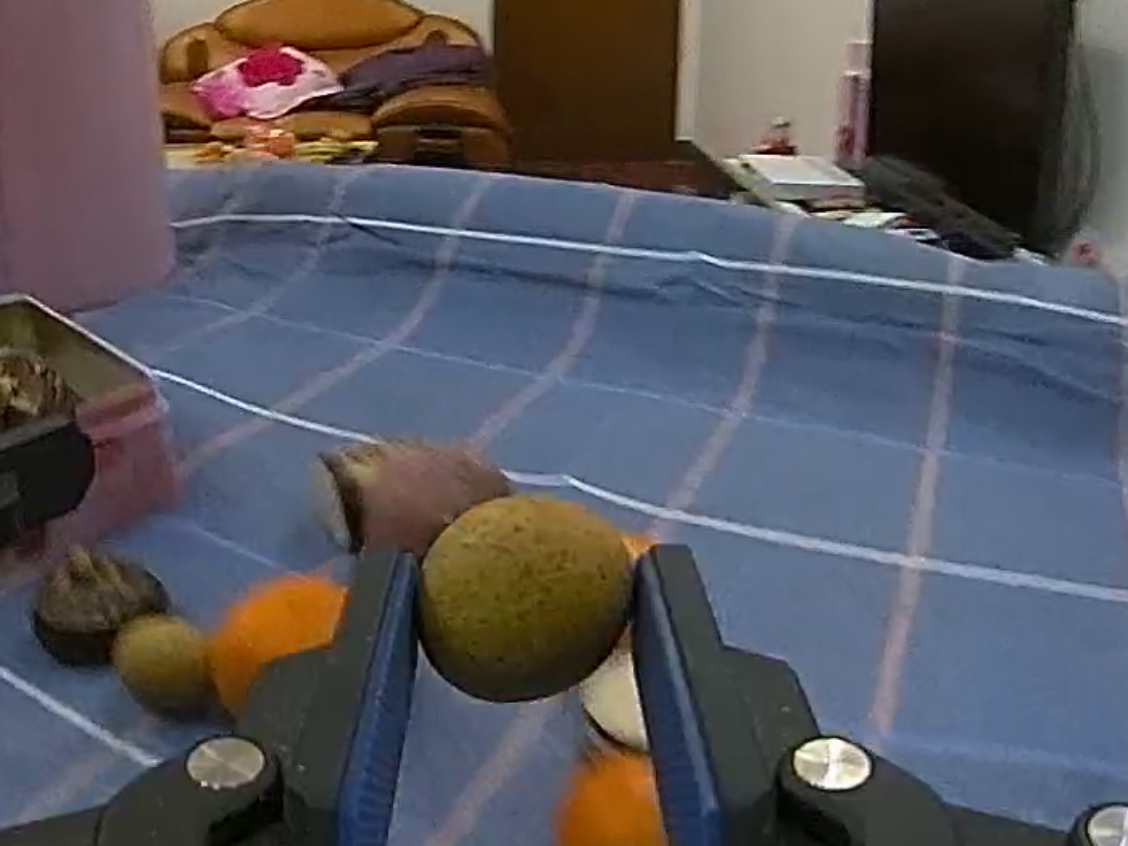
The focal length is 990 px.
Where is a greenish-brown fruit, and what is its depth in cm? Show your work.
Position in the image: (526, 579)
Opposite edges: (514, 699), (534, 497)
Span in pixels = √((534 − 514)² + (699 − 497)²) = 203 px
True span ≈ 2.4 cm
Distance from the camera = focal length × true span / span in pixels = 990 × 2.4 / 203 = 11.7 cm
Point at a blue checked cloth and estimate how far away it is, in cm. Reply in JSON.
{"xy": [1036, 521], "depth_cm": 33.4}
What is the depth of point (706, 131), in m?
4.387
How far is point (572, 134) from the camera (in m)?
4.619
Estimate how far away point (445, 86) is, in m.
3.618
